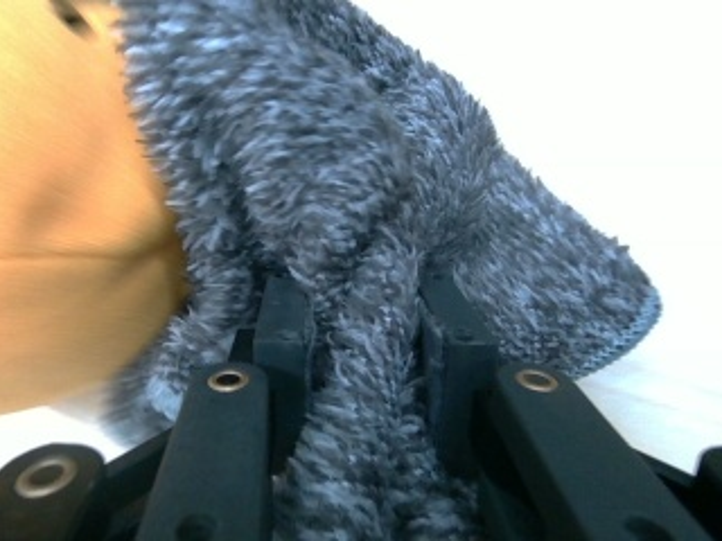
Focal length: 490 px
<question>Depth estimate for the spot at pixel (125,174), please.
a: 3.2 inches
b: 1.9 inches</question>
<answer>a</answer>
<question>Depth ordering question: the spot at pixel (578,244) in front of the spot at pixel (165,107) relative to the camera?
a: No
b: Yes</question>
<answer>a</answer>
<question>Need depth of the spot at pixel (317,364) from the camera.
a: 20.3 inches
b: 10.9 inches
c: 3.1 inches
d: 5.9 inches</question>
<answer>c</answer>
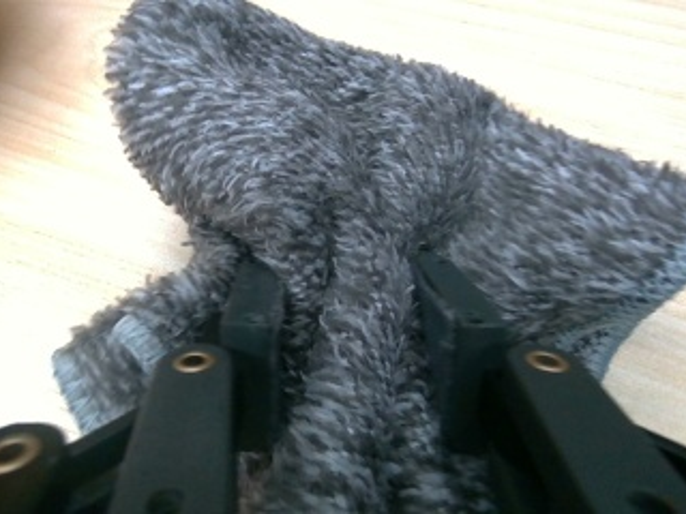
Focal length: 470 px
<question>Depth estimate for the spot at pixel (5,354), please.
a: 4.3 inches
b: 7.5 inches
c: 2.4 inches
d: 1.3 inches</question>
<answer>a</answer>
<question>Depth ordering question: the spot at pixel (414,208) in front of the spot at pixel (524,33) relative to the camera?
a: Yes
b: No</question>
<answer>a</answer>
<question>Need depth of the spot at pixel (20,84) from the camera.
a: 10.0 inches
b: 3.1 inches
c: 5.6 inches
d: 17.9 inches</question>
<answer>c</answer>
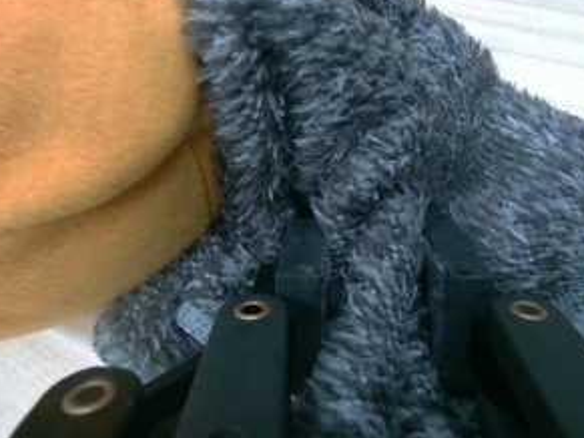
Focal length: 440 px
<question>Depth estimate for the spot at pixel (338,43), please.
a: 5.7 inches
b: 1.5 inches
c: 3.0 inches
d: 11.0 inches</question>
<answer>c</answer>
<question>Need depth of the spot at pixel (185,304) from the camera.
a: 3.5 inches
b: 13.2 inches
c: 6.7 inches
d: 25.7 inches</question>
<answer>a</answer>
